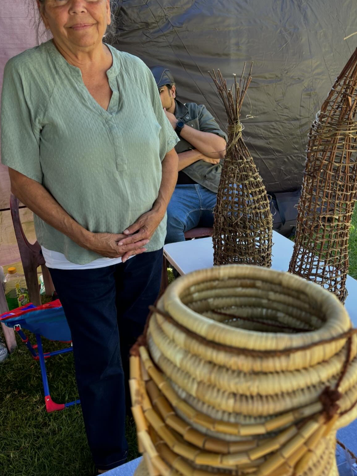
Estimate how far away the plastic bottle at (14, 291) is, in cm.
303.1
